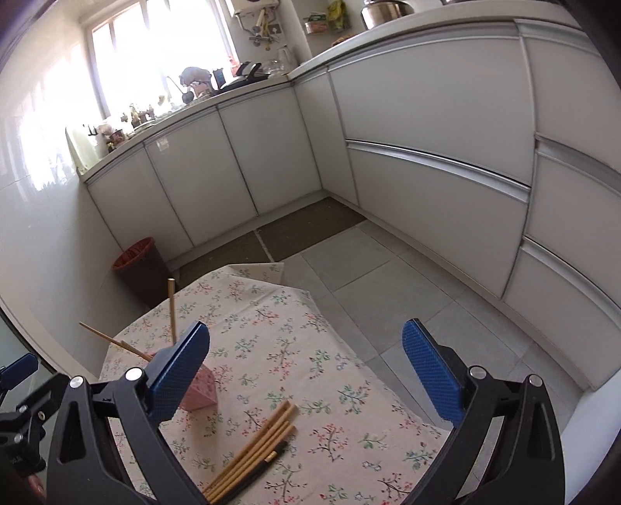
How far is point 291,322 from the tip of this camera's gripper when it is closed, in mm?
314

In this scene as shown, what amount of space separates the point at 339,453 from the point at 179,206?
1226 mm

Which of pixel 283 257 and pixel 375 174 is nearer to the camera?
pixel 375 174

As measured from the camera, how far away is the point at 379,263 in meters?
0.87

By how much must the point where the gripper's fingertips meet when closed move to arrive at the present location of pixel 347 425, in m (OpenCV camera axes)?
(0.053, 0.186, 0.127)

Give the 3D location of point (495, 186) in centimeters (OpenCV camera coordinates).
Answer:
(40.9, -15.2, 38.0)

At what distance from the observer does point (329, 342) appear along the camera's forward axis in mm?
376

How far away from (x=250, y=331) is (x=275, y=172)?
987 mm

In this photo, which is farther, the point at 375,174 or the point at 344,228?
the point at 344,228

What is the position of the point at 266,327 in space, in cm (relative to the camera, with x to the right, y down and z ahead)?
(-7.5, 13.3, 43.7)

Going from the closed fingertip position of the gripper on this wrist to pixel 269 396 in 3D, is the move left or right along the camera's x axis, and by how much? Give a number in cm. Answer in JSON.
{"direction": "left", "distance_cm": 5.8}

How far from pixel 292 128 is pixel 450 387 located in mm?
1293

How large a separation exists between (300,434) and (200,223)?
3.830 feet

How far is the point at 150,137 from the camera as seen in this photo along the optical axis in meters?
0.87

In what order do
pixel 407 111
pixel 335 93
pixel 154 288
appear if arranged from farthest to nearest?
pixel 154 288, pixel 335 93, pixel 407 111

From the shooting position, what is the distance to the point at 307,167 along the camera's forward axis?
1278 millimetres

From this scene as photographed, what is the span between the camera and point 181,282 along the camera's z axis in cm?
115.0

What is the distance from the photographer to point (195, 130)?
948mm

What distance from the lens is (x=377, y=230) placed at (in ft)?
3.43

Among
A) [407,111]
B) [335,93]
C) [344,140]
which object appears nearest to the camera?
[407,111]

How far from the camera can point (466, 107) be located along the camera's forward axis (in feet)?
1.13

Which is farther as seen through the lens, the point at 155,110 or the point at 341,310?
the point at 155,110

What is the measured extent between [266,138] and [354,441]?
4.074ft

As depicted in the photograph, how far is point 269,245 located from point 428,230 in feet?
2.52

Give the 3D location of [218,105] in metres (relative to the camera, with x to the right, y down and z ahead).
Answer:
(-0.424, -0.729, 0.934)

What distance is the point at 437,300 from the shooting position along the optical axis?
66.2cm

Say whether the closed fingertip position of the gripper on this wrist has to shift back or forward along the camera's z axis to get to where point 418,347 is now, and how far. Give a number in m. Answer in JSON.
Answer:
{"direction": "back", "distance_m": 0.038}
